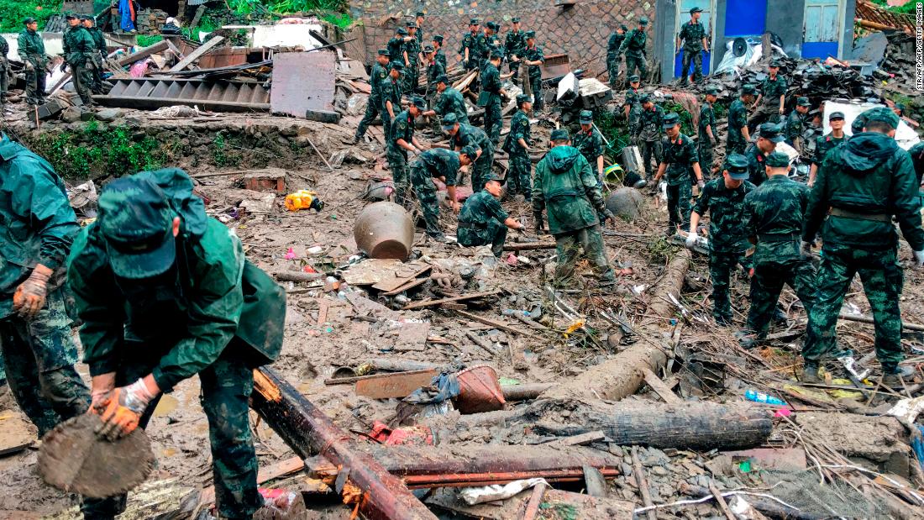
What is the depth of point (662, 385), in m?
4.62
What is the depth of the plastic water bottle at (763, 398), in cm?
473.8
